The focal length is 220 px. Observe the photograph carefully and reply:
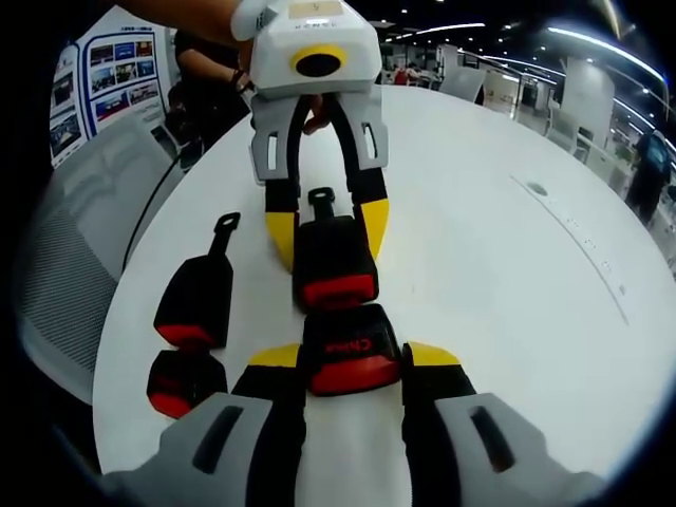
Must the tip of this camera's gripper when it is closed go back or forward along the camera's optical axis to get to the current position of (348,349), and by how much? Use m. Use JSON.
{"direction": "back", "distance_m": 0.023}

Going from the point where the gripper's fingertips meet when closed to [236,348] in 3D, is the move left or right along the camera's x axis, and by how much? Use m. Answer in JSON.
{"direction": "left", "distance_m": 0.075}

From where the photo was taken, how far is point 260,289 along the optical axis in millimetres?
158

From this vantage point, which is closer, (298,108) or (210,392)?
(210,392)

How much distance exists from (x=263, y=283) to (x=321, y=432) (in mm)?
113

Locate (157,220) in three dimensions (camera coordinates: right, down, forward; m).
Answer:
(-0.279, -0.043, 0.247)

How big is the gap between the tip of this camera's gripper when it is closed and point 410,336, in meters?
0.038

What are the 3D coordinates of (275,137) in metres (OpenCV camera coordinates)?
(-0.046, -0.074, 0.130)

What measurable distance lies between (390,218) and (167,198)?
38.6 cm

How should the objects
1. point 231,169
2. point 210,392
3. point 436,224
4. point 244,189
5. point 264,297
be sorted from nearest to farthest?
point 210,392
point 264,297
point 436,224
point 244,189
point 231,169

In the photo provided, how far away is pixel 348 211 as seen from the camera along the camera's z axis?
8.56 inches

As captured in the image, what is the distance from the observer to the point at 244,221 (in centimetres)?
22.0

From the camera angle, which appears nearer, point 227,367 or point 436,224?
point 227,367

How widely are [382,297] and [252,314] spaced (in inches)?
3.60

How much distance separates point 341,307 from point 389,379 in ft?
0.161

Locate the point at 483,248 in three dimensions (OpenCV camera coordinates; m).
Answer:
(0.125, 0.000, 0.174)

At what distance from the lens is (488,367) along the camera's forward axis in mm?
104

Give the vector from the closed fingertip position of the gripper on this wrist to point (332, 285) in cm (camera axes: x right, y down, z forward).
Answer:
(-1.1, -4.1, 0.1)

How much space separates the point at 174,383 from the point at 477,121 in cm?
81.9

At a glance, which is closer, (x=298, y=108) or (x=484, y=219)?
(x=298, y=108)

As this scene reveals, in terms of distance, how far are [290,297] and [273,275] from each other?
0.088ft

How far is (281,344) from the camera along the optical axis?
127 millimetres

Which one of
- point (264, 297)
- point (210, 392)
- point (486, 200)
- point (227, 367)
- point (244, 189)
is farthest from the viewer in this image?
point (244, 189)

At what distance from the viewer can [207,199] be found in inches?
10.55

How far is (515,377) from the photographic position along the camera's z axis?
94mm

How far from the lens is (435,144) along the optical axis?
357 millimetres

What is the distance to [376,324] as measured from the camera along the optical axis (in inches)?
4.44
